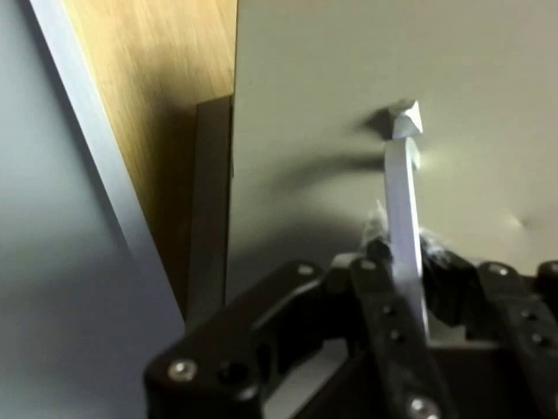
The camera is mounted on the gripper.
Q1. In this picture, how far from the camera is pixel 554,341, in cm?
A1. 8.3 centimetres

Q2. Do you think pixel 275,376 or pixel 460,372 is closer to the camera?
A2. pixel 460,372

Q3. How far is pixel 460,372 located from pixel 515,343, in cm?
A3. 1.3 centimetres

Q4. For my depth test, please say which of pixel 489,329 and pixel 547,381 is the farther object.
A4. pixel 489,329

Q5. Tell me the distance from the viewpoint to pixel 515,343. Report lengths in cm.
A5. 8.4 centimetres

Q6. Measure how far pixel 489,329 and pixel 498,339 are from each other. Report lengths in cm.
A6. 0.6 centimetres

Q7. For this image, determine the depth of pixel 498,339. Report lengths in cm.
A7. 8.8 centimetres

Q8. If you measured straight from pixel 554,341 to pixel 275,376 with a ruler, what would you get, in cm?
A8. 6.4 centimetres

